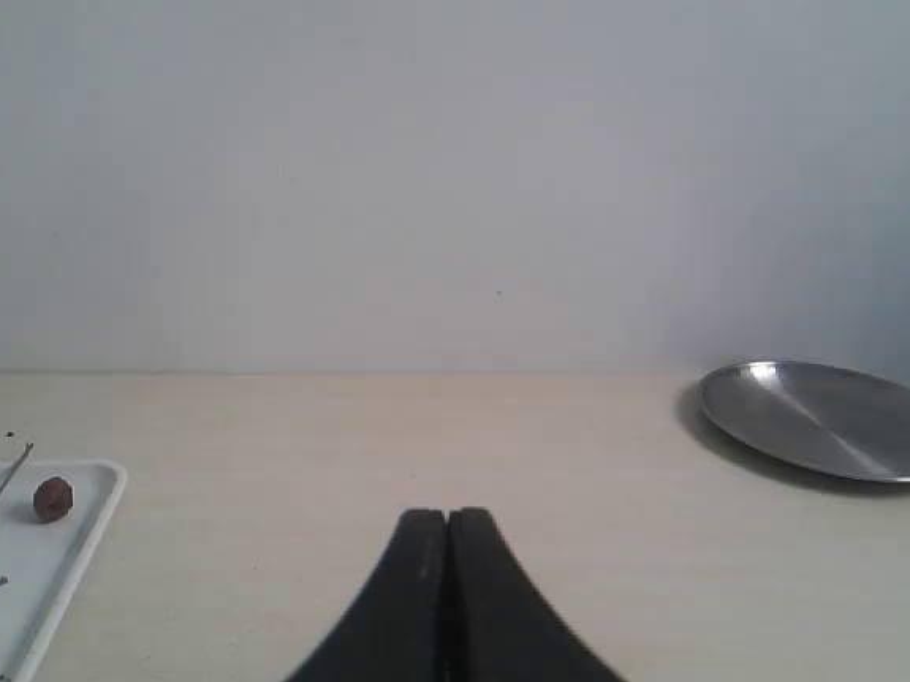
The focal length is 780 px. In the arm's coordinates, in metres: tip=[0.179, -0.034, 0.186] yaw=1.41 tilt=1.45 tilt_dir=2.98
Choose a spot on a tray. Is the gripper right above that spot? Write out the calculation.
Tray: at (30, 610)
Spot straight below the gripper: below the picture
Gap right in the picture ≈ -0.198 m
Gap up in the picture ≈ 0.204 m
Picture right, in the arm's axes = (cos(yaw), sin(yaw)) = (cos(1.41), sin(1.41)) = (0.160, 0.987)
Picture up, in the arm's axes = (-sin(yaw), cos(yaw)) = (-0.987, 0.160)
Move = gap right × picture right + gap up × picture up = -0.198 × (0.160, 0.987) + 0.204 × (-0.987, 0.160) = (-0.233, -0.163) m
Target = tip + move = (0.179, -0.034) + (-0.233, -0.163) = (-0.054, -0.197) m
Distance to move = √((-0.233)² + (-0.163)²) = 0.284 m
Lined up (within 0.02 m)? 0.284 ≥ 0.02, so no
